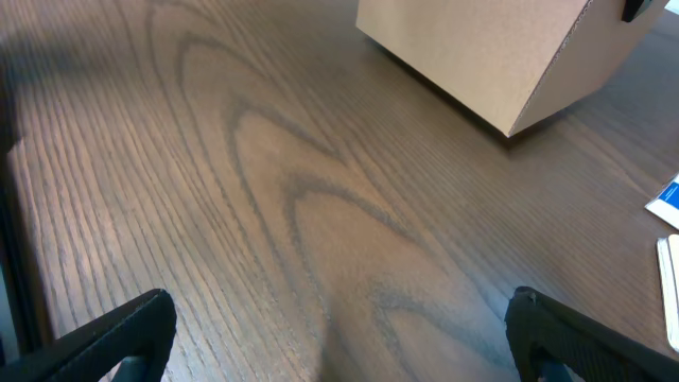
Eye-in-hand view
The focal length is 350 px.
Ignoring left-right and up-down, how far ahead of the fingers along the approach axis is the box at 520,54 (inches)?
6.3 in ahead.

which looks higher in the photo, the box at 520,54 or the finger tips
In the photo, the box at 520,54 appears higher than the finger tips.

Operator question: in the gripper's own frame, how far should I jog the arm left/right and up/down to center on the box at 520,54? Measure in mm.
Aligning the claw with the box at 520,54 in the gripper frame takes 114 mm to the right and 59 mm up.

